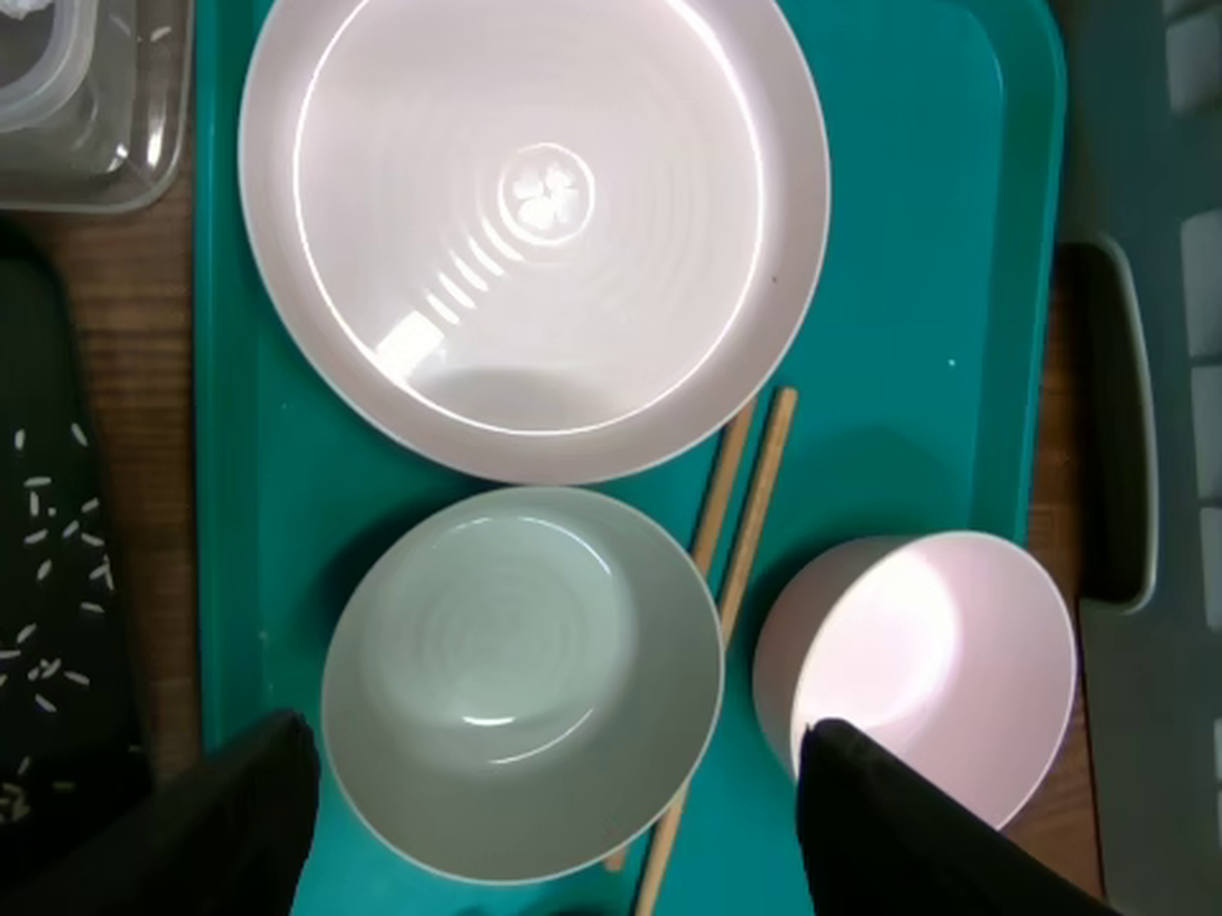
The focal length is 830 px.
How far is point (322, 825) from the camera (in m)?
0.273
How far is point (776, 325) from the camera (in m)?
0.281
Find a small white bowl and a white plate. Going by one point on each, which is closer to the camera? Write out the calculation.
Small white bowl: at (919, 631), depth: about 33.0 cm
White plate: at (539, 164), depth: about 26.5 cm
Depths: 26.5 < 33.0
Answer: white plate
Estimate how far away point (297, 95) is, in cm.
23.6
